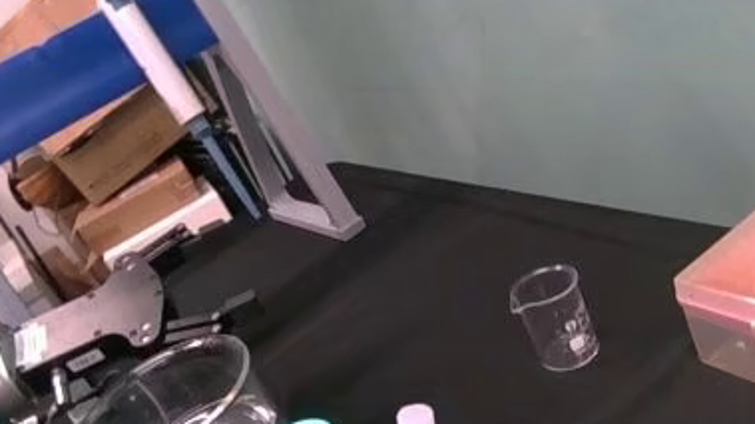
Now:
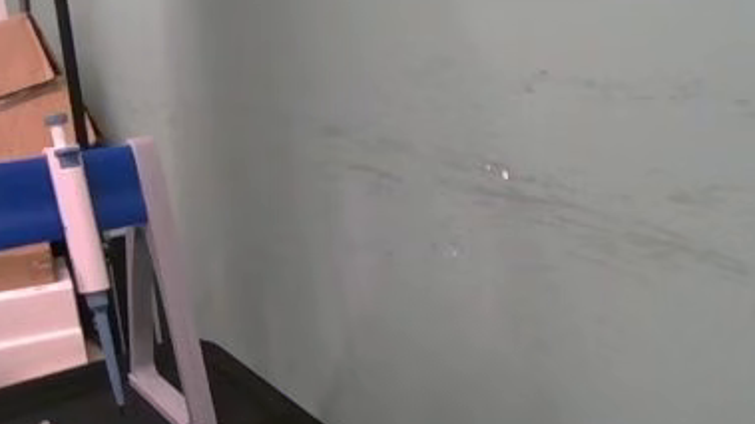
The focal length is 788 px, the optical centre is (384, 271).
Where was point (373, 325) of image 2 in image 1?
[492, 103]
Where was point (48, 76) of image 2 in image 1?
hidden
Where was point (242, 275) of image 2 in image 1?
[358, 118]
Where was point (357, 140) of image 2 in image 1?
out of view
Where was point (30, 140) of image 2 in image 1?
hidden
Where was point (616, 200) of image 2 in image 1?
out of view
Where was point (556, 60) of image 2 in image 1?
out of view
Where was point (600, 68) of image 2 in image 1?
out of view
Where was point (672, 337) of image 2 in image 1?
out of view
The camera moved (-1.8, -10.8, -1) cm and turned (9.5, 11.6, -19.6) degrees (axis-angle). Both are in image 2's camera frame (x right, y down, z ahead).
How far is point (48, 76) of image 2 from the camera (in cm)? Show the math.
Same point in image 1: hidden, so can't triangulate
Estimated depth ~ 175.2 cm
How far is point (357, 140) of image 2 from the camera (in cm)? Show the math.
Same point in image 1: out of view, so can't triangulate
Estimated depth ~ 108.0 cm
